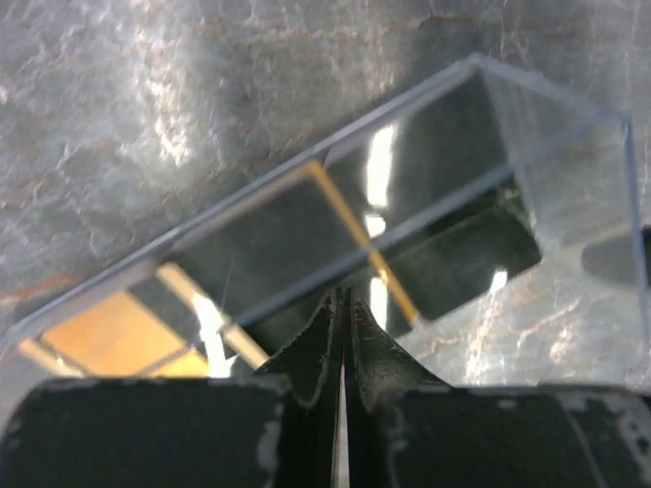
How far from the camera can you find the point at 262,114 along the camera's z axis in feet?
0.452

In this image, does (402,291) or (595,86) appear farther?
(402,291)

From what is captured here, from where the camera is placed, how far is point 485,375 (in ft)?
0.760

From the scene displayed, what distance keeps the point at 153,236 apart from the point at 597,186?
17.2 centimetres

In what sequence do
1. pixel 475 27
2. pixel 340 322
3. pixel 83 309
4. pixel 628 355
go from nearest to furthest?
pixel 340 322, pixel 475 27, pixel 83 309, pixel 628 355

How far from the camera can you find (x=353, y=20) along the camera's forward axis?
0.127m

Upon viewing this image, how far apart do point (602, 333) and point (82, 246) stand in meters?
0.246

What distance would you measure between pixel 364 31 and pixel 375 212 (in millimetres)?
61

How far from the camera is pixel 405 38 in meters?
0.131

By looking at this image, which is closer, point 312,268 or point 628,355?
point 312,268

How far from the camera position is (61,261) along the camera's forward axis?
0.156 meters

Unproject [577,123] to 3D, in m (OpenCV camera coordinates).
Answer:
(0.092, -0.044, 0.156)

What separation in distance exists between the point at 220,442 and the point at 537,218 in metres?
0.176

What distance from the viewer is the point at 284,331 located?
18.7cm

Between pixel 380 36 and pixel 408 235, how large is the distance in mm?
73

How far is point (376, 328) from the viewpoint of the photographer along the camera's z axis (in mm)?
106

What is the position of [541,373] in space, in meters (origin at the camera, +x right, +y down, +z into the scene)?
(0.121, 0.073, 0.240)

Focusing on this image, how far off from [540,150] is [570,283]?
3.04 inches

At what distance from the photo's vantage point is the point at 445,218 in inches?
6.68

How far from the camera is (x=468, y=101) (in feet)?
0.477

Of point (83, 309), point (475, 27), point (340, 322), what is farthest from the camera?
point (83, 309)

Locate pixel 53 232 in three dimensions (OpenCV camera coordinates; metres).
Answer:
(-0.089, -0.004, 0.150)
